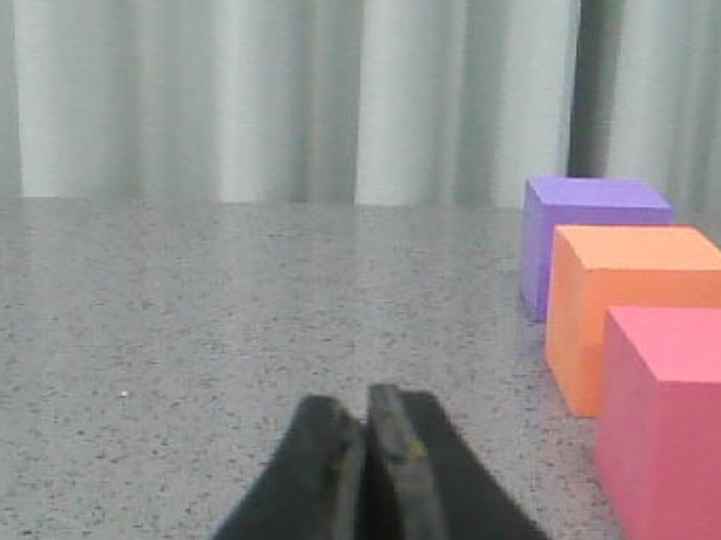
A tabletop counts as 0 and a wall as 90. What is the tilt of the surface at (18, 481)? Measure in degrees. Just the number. 0
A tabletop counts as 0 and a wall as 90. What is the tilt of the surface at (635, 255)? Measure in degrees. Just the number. 2
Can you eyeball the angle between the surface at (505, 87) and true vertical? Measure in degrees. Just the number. 1
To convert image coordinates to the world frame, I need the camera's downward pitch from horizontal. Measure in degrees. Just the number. 18
